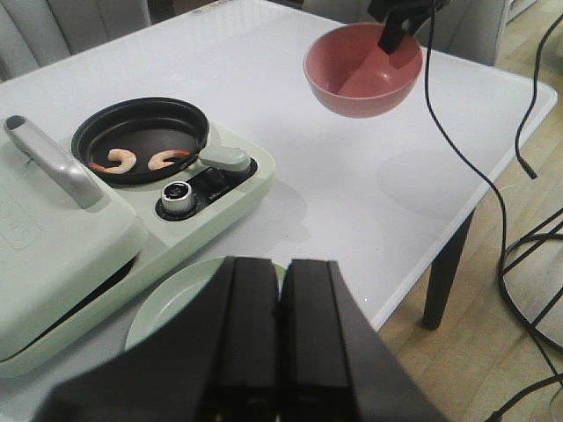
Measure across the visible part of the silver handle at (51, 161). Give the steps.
Real size ~ 2.3 cm
Edge pixels: (44, 169), (62, 149)
Size in the image = sqrt((62 - 44)**2 + (169 - 149)**2) = 27 px
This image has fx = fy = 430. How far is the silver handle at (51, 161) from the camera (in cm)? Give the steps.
Depth = focal length * real size / size in the image = 430 * 2.3 / 27 = 36.6 cm
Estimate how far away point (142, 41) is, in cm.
93.2
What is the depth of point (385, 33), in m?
0.50
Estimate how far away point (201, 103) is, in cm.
74.5
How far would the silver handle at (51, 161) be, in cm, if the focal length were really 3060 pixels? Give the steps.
Depth = focal length * real size / size in the image = 3060 * 2.3 / 27 = 260.7 cm
